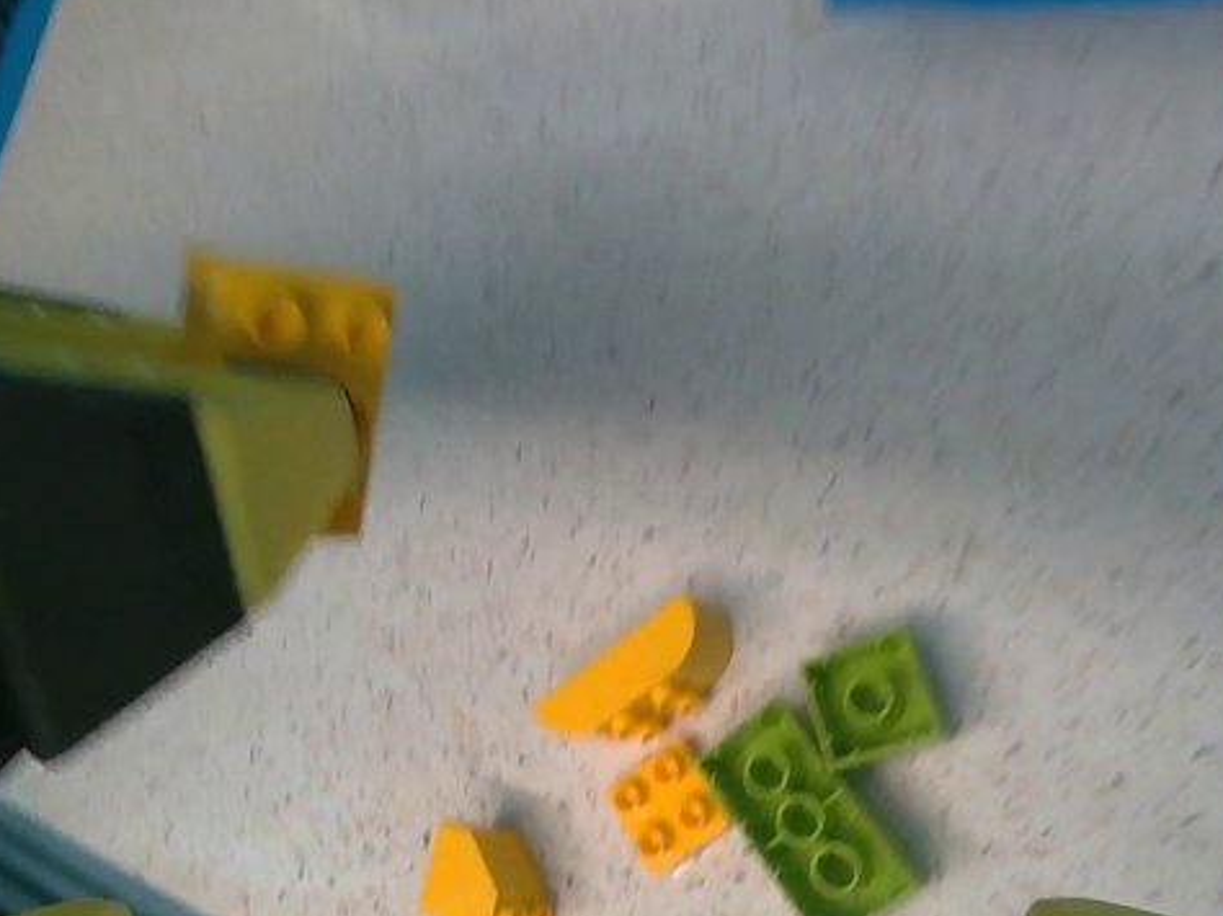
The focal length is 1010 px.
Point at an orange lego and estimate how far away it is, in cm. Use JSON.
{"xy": [669, 808], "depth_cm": 31.3}
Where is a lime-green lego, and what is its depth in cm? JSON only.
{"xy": [875, 708], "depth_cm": 28.1}
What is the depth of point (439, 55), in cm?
46.8
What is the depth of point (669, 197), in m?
0.380
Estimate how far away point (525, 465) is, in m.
0.386
